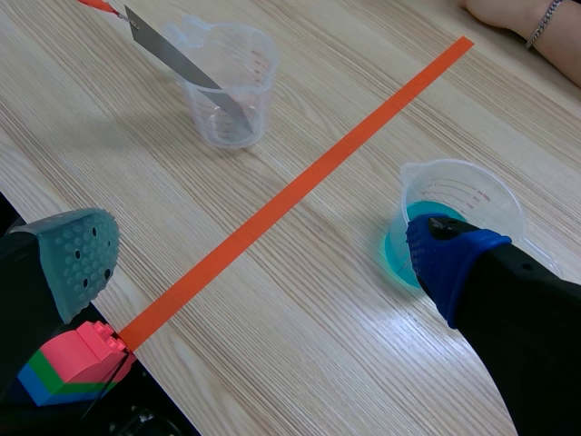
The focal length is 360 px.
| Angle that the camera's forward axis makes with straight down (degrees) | 24 degrees |
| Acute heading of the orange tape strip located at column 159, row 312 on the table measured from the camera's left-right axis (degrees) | 46 degrees |
